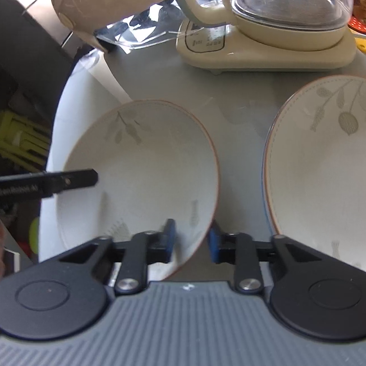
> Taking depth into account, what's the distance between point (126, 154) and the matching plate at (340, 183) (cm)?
21.4
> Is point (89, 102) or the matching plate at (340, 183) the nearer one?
matching plate at (340, 183)
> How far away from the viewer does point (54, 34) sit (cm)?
74.6
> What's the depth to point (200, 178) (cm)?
16.4
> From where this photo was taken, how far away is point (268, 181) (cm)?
13.0
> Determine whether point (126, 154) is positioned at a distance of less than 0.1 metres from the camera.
no
